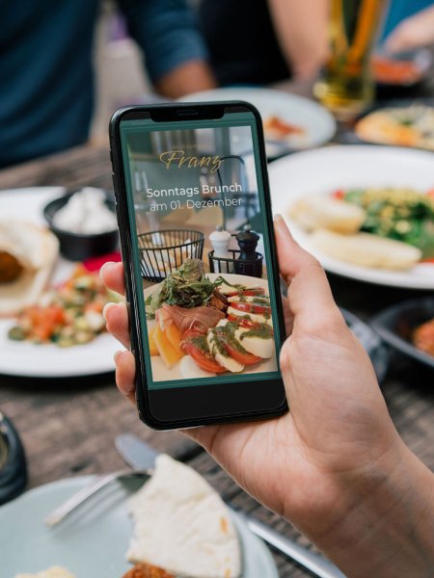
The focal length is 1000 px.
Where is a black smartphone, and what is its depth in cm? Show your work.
Pixel: (200, 263)
Endpoints: (182, 104), (214, 422)
Span in the image = sqrt((214 - 182)^2 + (422 - 104)^2) = 320 px
Real span: about 16.6 cm
Depth = focal length * real span / span in the image = 1000 * 16.6 / 320 = 51.9 cm
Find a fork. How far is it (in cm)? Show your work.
Pixel: (91, 492)
Endpoints: (44, 520), (149, 469)
Span in the image = sqrt((149 - 44)^2 + (520 - 469)^2) = 117 px
Real span: about 6.4 cm
Depth = focal length * real span / span in the image = 1000 * 6.4 / 117 = 54.7 cm
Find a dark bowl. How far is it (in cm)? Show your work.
Pixel: (79, 240)
Endpoints: (43, 209), (109, 252)
Span in the image = sqrt((109 - 43)^2 + (252 - 209)^2) = 79 px
Real span: about 5.7 cm
Depth = focal length * real span / span in the image = 1000 * 5.7 / 79 = 72.2 cm
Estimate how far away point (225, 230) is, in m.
0.521
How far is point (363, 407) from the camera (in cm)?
50.1
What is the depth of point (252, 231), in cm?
52.7
